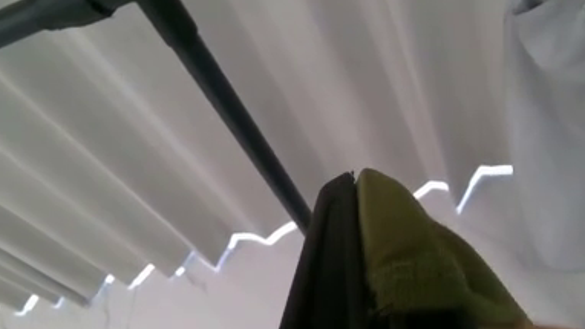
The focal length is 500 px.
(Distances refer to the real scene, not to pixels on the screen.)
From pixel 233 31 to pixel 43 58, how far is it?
400 mm

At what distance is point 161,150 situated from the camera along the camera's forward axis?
1268mm

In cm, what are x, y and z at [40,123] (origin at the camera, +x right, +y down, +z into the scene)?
(-58.6, -9.4, 118.7)

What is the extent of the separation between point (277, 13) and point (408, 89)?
349 millimetres

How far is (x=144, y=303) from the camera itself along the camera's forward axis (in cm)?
163.5

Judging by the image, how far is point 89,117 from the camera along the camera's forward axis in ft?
3.872

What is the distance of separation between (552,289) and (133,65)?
108.1 centimetres

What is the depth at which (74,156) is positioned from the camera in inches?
50.15

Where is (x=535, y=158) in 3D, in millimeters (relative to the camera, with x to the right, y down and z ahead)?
(283, -7, 566)

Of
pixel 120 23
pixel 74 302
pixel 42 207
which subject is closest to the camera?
pixel 120 23

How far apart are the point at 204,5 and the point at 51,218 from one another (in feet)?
2.767

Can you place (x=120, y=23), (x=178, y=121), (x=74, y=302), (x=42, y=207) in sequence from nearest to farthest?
(x=120, y=23), (x=178, y=121), (x=42, y=207), (x=74, y=302)

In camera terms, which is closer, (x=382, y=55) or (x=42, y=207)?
(x=382, y=55)

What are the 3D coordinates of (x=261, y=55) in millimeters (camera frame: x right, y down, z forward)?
(-65, -226, 1067)

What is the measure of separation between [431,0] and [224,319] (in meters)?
1.037

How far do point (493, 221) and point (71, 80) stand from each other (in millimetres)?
1096

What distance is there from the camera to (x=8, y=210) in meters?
1.414

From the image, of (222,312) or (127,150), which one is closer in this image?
(127,150)

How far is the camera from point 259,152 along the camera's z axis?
435 mm

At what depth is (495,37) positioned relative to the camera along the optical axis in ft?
3.414

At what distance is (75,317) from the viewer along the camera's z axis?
1727 millimetres

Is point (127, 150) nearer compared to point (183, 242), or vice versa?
point (127, 150)

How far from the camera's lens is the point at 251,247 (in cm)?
160.3
